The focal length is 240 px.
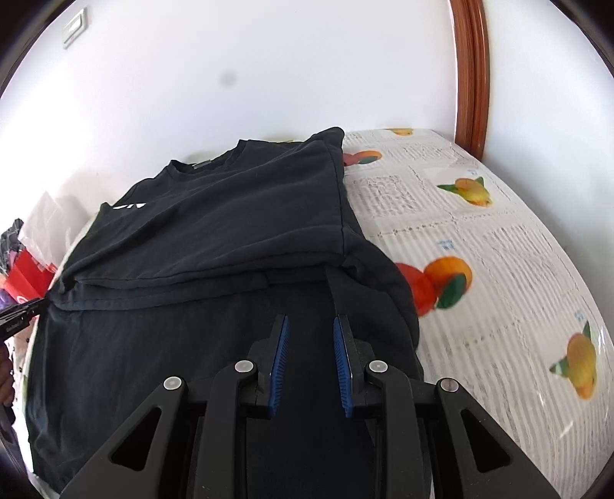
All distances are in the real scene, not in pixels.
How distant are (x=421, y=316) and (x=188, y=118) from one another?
0.496 meters

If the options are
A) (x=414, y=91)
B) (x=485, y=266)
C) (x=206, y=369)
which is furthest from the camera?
(x=414, y=91)

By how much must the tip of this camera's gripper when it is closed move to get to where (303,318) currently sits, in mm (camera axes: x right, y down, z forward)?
(-7, 3, 32)

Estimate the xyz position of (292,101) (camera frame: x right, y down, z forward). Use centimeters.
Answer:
(-3.5, -29.8, 36.9)

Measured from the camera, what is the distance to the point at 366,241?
158 mm

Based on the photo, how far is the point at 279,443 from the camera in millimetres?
103

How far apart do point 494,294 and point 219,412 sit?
0.202 meters

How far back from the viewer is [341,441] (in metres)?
0.103

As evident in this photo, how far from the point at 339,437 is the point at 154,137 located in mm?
560

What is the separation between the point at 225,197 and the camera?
0.255m

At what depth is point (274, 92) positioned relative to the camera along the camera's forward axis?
35.3 centimetres

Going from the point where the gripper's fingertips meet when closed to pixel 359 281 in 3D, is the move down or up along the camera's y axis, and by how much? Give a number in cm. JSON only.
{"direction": "up", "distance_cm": 2.3}

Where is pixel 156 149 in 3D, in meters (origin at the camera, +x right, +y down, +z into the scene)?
(-0.331, -0.239, 0.386)

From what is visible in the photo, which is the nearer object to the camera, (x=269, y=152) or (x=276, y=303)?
(x=276, y=303)

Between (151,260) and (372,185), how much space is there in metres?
0.278

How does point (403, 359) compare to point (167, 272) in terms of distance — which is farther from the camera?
point (167, 272)

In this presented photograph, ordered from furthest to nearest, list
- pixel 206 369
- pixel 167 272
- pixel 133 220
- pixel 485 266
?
pixel 133 220 > pixel 167 272 > pixel 485 266 > pixel 206 369

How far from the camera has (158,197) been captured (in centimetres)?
33.9

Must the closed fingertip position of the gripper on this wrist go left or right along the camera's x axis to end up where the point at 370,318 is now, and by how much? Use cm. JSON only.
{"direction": "right", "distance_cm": 3.4}

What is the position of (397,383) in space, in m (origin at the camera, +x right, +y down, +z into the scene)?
(0.028, 0.040, 0.067)

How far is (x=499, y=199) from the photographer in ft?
0.747

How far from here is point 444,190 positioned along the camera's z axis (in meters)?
0.251

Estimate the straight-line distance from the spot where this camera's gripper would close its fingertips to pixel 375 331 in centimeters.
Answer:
3.7

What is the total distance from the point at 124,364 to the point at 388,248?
264mm

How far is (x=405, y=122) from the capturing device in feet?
1.341

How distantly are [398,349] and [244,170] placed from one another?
333 mm

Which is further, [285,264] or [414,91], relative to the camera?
[414,91]
